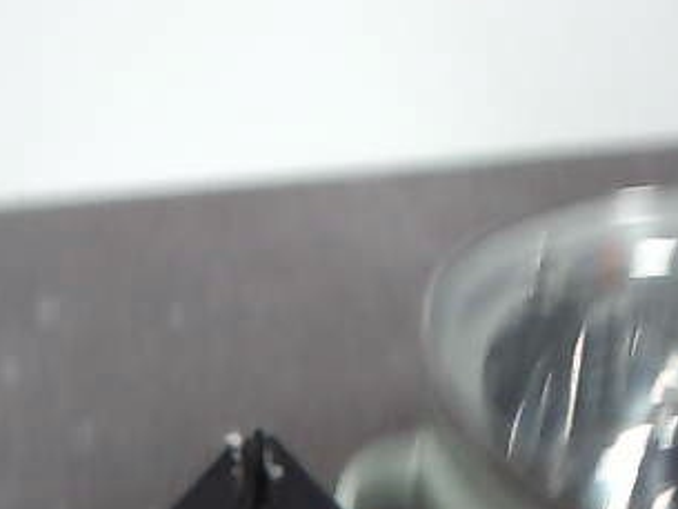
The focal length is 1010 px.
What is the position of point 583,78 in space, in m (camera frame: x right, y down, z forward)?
(0.196, -0.142, 0.839)

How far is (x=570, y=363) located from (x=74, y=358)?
0.980 ft

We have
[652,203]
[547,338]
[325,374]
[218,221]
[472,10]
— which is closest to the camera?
[547,338]

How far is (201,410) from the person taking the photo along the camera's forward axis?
50.0 cm

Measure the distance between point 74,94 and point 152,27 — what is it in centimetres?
7.7

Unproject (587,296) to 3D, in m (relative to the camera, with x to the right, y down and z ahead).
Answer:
(0.085, 0.015, 0.354)

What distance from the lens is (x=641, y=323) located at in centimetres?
36.1

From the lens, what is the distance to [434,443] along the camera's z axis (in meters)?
0.266

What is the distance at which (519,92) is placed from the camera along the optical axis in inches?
32.65

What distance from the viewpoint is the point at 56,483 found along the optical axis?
1.466 ft

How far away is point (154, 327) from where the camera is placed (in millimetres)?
577

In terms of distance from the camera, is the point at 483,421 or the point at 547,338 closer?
the point at 483,421

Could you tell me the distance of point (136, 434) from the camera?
48.2 centimetres

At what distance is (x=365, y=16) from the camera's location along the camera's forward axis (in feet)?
2.532

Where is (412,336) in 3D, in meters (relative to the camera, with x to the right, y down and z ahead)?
(0.041, 0.046, 0.568)

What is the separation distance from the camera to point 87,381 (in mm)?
526

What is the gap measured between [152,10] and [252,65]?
0.282 feet

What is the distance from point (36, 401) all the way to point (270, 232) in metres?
0.236

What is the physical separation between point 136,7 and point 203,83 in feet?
0.246

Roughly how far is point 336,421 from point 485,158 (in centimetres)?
39.4

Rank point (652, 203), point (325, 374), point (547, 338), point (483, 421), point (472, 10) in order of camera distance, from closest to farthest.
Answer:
point (483, 421) < point (547, 338) < point (652, 203) < point (325, 374) < point (472, 10)

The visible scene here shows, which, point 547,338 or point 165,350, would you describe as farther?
point 165,350

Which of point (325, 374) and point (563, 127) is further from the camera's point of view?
point (563, 127)
